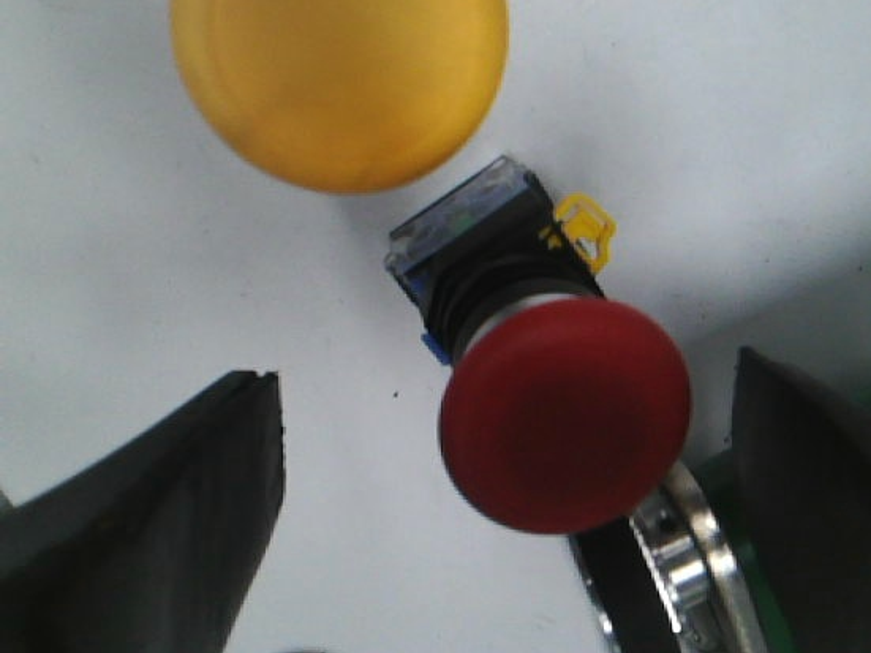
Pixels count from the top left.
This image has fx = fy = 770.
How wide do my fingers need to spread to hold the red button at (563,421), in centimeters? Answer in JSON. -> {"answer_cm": 3.7}
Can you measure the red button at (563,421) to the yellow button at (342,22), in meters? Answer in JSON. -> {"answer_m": 0.062}
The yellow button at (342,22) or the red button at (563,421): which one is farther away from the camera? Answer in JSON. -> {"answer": "red button"}
